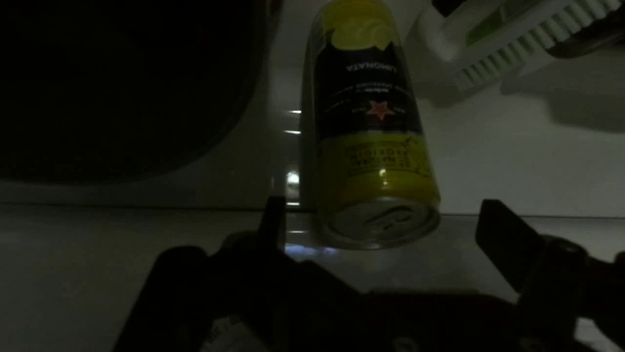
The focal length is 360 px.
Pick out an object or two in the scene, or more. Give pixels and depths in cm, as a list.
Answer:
- red-starred yellow LIMONATA can [375, 128]: 15.5 cm

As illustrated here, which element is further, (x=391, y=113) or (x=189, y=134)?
(x=391, y=113)

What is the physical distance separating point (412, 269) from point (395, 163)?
6.9cm

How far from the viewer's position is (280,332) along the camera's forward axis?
0.098 meters

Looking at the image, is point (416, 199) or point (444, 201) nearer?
point (416, 199)

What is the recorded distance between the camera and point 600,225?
213 millimetres

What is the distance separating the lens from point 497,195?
0.304 m

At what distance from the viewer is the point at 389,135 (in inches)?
6.04

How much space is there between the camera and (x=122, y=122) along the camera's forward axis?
151 millimetres

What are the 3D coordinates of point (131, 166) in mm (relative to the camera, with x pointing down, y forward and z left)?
(-4, 132, 68)

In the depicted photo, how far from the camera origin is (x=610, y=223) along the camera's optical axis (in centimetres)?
21.6

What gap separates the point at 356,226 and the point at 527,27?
151mm

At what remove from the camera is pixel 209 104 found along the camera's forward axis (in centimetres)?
12.7

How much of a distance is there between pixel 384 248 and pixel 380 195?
51 millimetres

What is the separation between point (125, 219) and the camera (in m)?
0.180

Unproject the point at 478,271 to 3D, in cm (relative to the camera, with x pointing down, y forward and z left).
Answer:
(5.0, 19.0, -8.7)

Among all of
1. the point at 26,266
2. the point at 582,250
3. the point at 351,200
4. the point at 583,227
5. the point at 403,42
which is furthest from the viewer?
the point at 403,42
